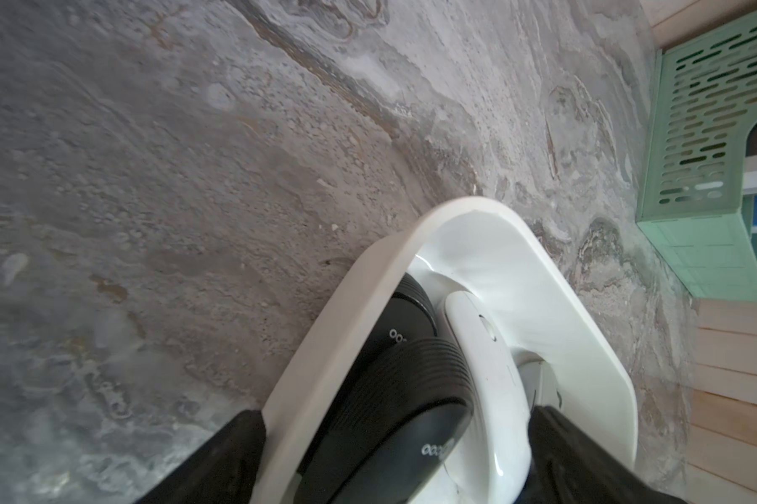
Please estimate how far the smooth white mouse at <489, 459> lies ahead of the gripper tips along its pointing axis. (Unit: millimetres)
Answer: It's 14 mm.
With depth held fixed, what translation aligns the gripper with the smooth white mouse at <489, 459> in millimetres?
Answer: Translate 43 mm to the right and 48 mm down.
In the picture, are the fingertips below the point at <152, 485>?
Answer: No.
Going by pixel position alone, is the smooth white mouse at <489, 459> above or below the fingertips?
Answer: The smooth white mouse at <489, 459> appears below the fingertips in the image.
